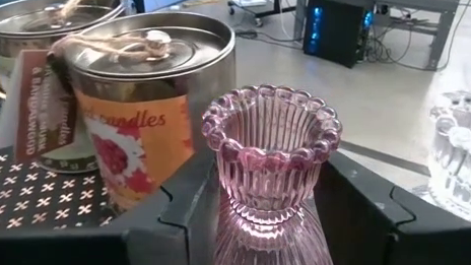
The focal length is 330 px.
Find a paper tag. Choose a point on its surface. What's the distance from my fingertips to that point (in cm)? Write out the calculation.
Where the fingertips would meet: pixel (271, 156), depth ≈ 10.9 cm
Paper tag: pixel (36, 125), depth ≈ 14.4 cm
Forward = object depth - fingertip depth = 14.4 - 10.9 = 3.5 cm
Right of the fingertips ≈ -10.1 cm
Down from the fingertips ≈ -0.7 cm
Straight-line distance = √(forward² + right² + down²) = √(3.5² + (-10.1)² + (-0.7)²) = 10.7 cm
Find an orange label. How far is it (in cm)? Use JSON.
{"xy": [139, 131], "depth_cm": 13.1}
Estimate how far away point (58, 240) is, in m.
0.034
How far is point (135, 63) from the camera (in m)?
0.133
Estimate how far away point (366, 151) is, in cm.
168.3
